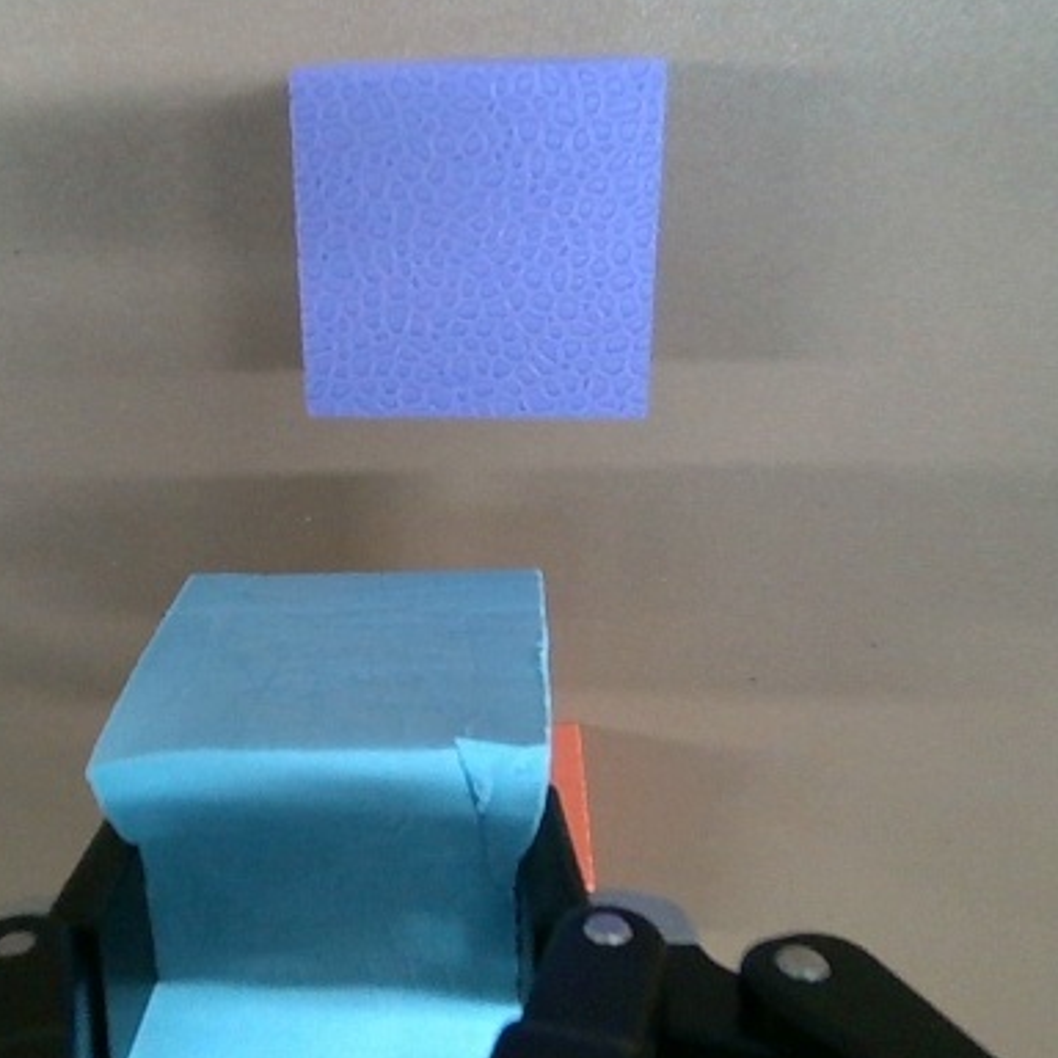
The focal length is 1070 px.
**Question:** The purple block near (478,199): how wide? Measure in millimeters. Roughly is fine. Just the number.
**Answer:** 58

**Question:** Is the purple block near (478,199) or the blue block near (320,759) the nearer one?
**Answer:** blue block

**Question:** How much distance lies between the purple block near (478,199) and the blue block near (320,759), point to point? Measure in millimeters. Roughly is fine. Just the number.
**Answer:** 92

